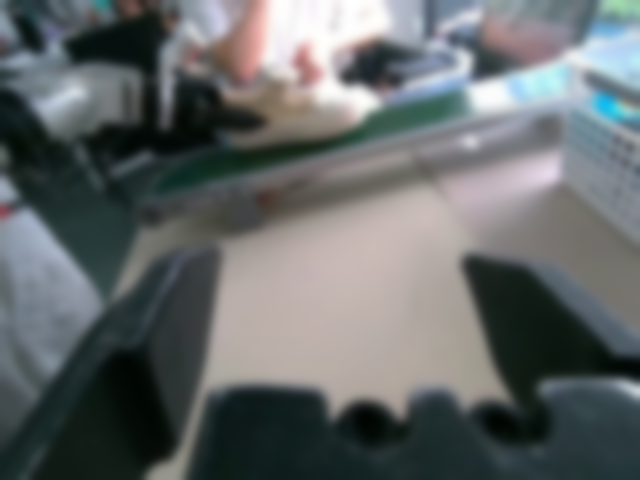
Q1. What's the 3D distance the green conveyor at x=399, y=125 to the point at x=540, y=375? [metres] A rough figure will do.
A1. ~0.41 m.

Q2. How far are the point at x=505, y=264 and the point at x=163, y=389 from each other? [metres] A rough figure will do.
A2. ~0.07 m.

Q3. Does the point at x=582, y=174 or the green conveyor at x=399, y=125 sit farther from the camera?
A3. The green conveyor at x=399, y=125.

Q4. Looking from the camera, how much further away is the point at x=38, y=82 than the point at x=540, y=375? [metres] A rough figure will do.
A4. ~0.29 m.

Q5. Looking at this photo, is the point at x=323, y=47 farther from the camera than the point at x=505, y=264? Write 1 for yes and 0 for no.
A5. 1

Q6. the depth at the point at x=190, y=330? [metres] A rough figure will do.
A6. ~0.08 m.

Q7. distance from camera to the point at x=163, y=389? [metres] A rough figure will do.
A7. ~0.06 m.

